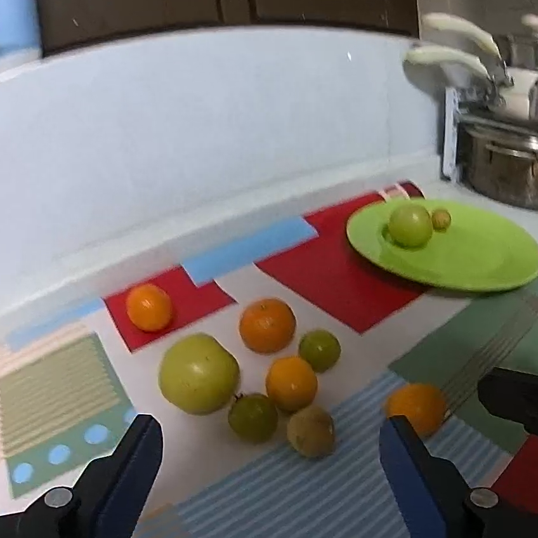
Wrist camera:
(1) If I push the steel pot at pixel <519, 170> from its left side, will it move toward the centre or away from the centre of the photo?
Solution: away from the centre
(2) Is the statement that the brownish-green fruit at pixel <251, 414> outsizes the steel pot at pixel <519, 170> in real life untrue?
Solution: yes
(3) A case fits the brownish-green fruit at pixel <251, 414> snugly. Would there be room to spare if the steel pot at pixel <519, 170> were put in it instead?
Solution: no
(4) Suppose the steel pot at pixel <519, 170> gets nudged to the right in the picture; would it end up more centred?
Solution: no
